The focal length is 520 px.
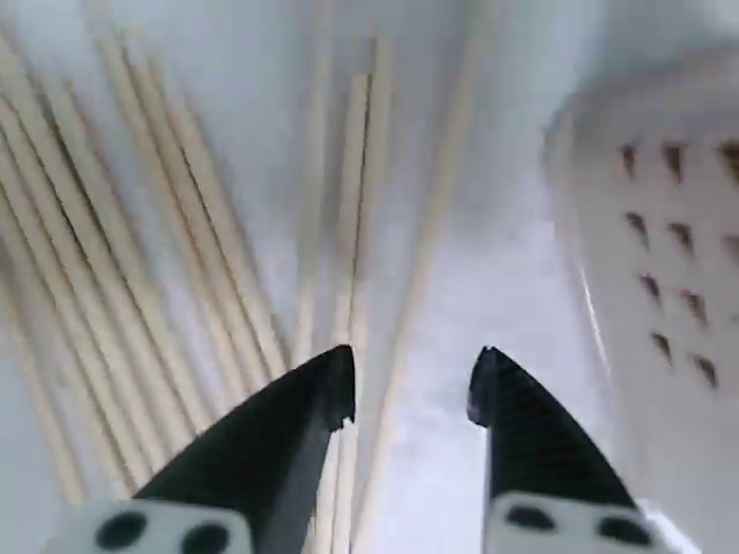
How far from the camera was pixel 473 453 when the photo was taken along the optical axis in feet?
0.686

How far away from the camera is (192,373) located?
0.592ft

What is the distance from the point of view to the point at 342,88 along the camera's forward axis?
172 millimetres

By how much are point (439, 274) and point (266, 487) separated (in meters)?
0.119

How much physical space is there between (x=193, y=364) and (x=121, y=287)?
1.36 inches

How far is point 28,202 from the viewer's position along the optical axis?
6.22 inches

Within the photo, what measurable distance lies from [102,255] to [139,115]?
0.148 feet

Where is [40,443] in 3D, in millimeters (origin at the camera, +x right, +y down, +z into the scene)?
(-110, 60, 179)

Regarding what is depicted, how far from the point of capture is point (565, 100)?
0.184 meters

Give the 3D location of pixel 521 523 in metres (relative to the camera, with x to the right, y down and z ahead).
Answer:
(0.022, 0.036, 0.074)

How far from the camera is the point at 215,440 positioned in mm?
97

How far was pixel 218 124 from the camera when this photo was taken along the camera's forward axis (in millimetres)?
168

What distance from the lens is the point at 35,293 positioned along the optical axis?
165mm

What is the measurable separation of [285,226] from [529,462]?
11.5 cm

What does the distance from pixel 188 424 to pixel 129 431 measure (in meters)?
0.020

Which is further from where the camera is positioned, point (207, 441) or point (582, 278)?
point (582, 278)

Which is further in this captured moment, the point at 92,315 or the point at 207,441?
the point at 92,315

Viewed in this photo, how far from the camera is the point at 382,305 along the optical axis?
190 mm

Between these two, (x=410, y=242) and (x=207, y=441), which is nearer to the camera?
(x=207, y=441)

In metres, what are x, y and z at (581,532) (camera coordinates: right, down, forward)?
(0.030, 0.037, 0.073)
